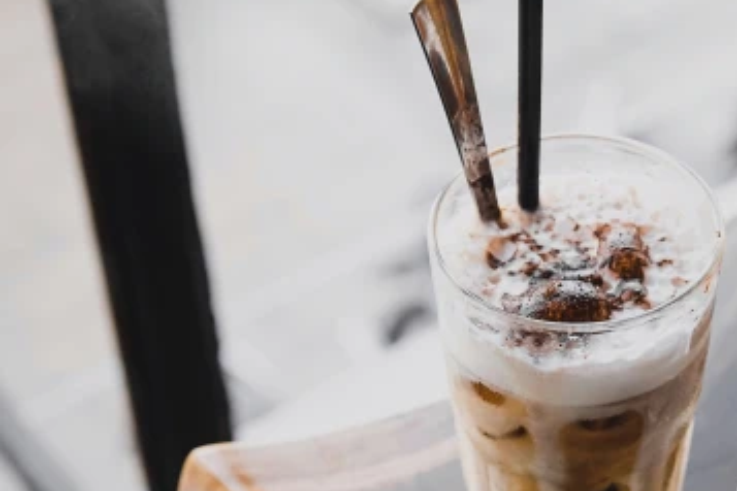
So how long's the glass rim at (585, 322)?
~8.1 cm

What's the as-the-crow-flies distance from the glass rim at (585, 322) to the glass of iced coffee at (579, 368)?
~1.5 cm

